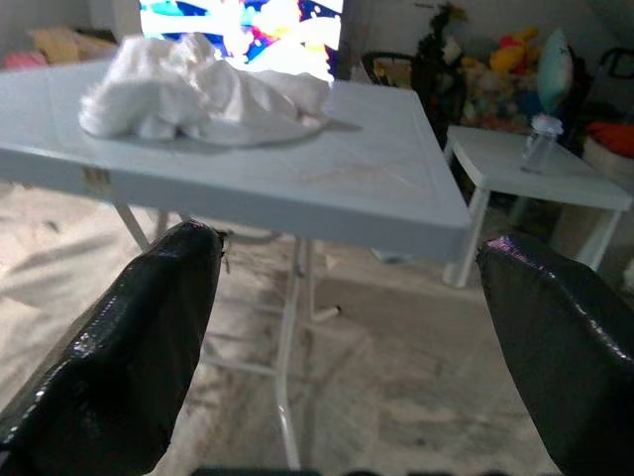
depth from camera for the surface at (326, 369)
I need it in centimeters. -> roughly 110.8 centimeters
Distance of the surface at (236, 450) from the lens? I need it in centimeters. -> roughly 88.8 centimeters
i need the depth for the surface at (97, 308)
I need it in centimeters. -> roughly 6.3 centimeters
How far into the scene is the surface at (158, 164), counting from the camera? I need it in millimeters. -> roughly 423 millimeters
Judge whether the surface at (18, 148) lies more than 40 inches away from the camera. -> no
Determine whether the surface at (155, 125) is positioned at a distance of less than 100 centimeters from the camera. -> yes
